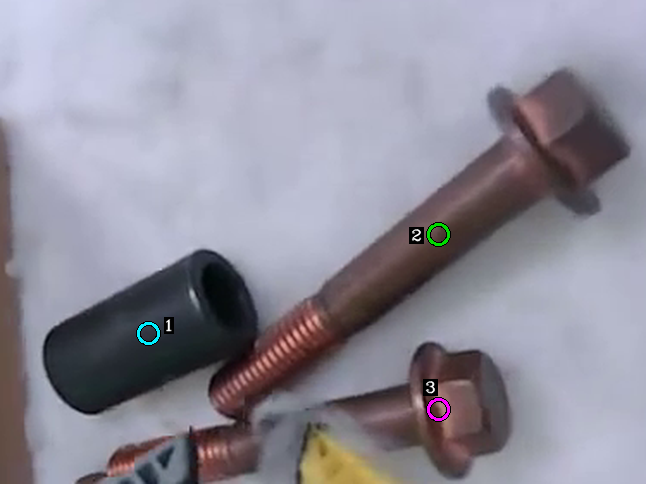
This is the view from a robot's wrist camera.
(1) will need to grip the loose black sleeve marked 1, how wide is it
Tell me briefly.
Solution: Around 0.7 inches across.
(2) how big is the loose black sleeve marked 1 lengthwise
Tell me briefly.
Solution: Somewhere around 1.6 inches.
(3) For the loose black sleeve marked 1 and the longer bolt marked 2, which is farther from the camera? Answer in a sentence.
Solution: The loose black sleeve sits farther back.
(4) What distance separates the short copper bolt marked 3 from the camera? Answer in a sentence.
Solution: That's 4.6 inches.
